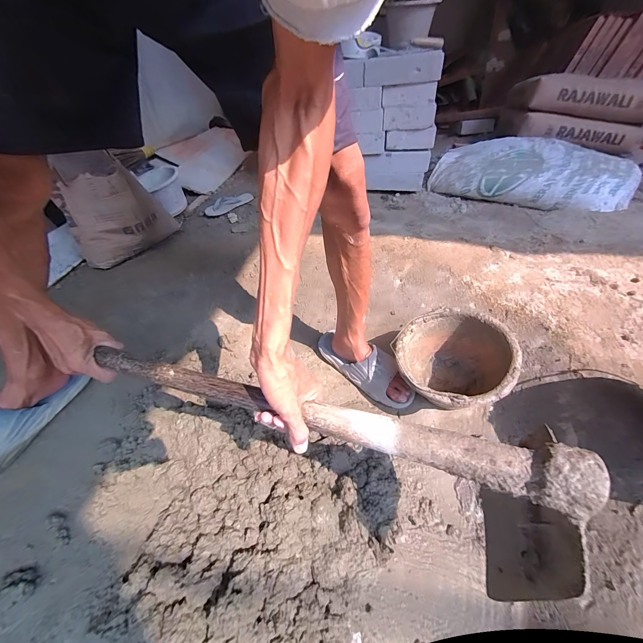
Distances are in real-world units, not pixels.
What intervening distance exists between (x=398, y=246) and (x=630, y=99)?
1464 mm

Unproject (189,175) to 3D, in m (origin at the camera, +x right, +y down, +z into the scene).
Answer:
(-0.751, -0.836, 1.624)

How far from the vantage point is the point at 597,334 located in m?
0.728

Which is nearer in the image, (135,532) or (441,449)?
(441,449)

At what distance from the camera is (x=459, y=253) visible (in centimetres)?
93.1

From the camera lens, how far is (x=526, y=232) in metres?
1.099

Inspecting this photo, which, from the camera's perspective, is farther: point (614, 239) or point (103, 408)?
point (614, 239)

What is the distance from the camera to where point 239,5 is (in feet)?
1.169

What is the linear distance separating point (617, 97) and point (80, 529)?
2.473 metres

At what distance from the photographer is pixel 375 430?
0.336 meters

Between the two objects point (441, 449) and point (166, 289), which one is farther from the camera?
point (166, 289)

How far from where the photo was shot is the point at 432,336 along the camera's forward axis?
765mm

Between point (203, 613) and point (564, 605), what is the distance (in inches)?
22.22

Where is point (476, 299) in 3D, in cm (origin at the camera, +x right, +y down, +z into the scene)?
(46.4, -6.6, 85.1)

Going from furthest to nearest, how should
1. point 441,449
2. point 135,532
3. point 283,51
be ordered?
point 135,532 > point 441,449 > point 283,51

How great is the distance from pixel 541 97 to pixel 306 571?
2067 millimetres

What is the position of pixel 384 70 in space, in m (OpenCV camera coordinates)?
(0.245, -0.976, 1.108)

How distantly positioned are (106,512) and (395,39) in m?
2.099

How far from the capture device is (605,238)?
100.7 centimetres

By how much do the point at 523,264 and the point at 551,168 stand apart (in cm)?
54.7

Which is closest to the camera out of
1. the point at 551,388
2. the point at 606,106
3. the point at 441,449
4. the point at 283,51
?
the point at 283,51

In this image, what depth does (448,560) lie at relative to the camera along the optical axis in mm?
532

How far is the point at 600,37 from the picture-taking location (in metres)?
1.473
